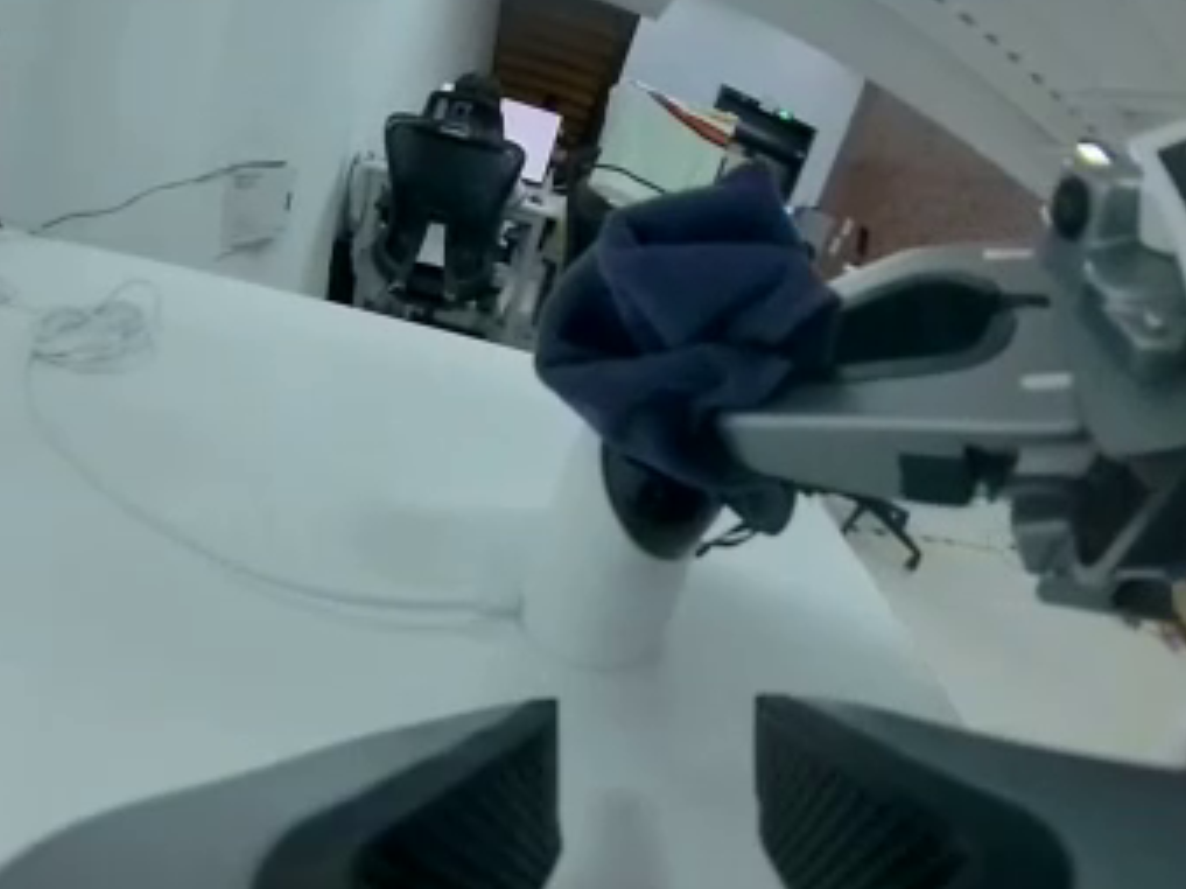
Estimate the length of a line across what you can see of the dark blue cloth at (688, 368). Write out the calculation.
Real size ≈ 8.1 cm
Edges: (637, 460), (781, 205)
Apparent size = √((781 - 637)² + (460 - 205)²) = 293 px
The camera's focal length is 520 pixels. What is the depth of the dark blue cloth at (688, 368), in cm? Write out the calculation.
Distance = focal length × real size / apparent size = 520 × 8.1 / 293 = 14.4 cm
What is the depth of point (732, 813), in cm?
17.4
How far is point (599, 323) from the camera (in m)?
0.143
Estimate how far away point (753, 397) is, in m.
0.139
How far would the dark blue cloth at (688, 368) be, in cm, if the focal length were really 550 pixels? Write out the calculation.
Distance = focal length × real size / apparent size = 550 × 8.1 / 293 = 15.2 cm
